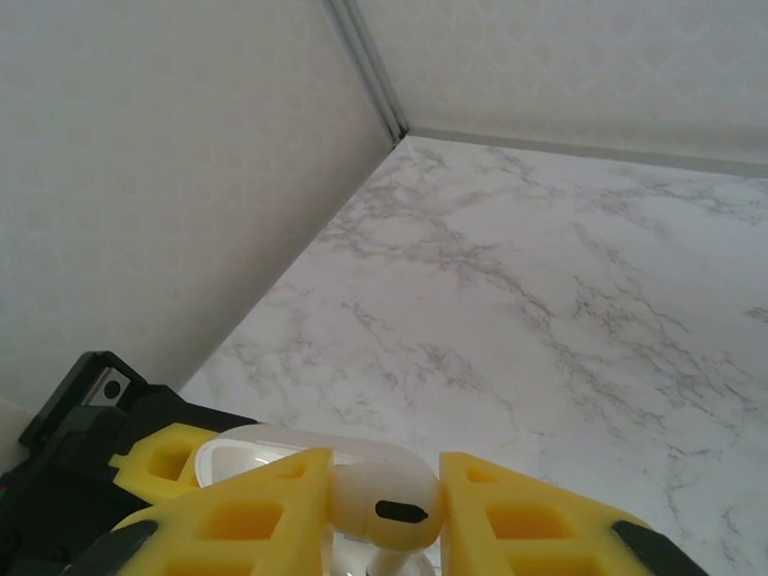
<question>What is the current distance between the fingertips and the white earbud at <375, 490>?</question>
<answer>Roughly 0.6 in</answer>
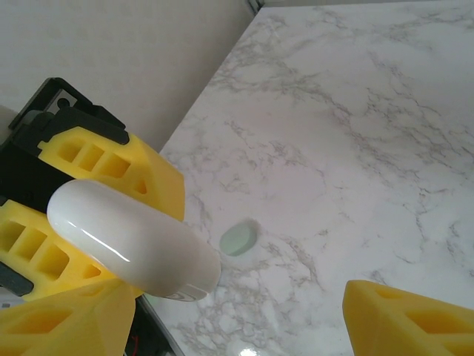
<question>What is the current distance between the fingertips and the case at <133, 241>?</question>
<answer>Roughly 1.4 in</answer>
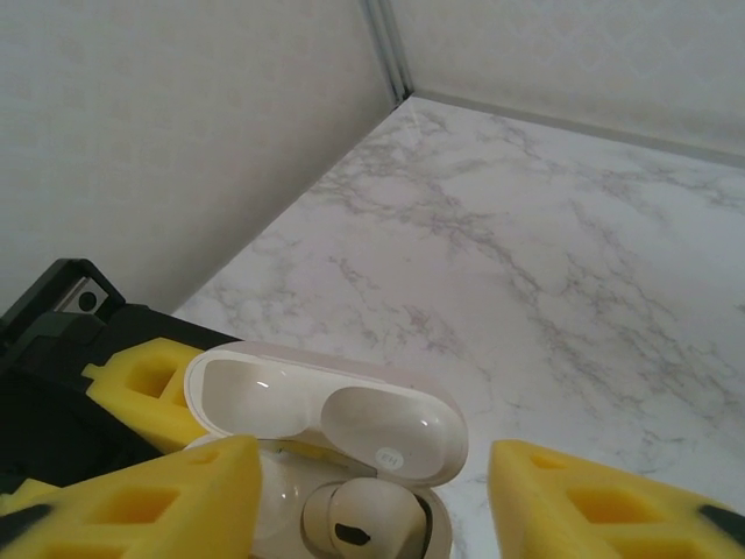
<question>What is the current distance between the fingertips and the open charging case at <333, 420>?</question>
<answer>Roughly 0.4 in</answer>
